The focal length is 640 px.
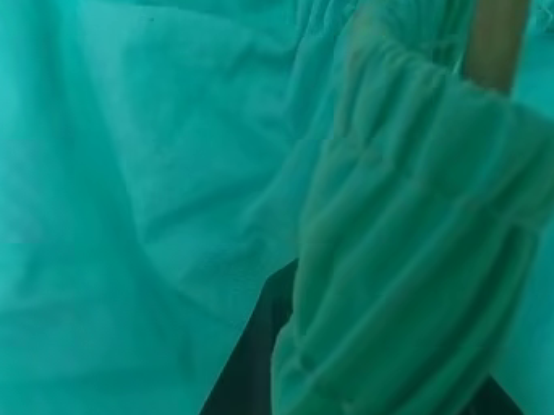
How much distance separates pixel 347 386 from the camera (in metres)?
0.058

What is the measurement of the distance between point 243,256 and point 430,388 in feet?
0.151

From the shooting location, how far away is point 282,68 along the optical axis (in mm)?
110

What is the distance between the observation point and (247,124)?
10.8cm

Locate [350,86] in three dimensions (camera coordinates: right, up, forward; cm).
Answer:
(0.7, 1.2, 6.1)

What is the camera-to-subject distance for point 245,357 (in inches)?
2.74

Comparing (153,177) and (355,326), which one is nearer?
(355,326)

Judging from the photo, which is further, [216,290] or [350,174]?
[216,290]

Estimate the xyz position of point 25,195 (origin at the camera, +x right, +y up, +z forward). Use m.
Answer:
(-0.042, 0.002, 0.106)

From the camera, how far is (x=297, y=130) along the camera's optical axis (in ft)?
0.347

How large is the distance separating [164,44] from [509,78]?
66 mm

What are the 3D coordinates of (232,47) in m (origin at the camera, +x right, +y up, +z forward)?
(-0.008, 0.028, 0.112)

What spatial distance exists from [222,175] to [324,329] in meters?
0.050

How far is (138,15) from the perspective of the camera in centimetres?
11.3

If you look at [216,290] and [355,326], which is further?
[216,290]

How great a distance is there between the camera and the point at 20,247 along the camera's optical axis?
0.338 feet

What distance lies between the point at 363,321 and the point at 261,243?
0.043 meters

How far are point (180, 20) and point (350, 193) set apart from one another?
0.066 meters

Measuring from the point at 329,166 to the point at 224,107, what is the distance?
1.98 inches

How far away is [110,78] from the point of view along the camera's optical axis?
10.9 cm

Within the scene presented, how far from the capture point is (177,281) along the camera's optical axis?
0.100 m
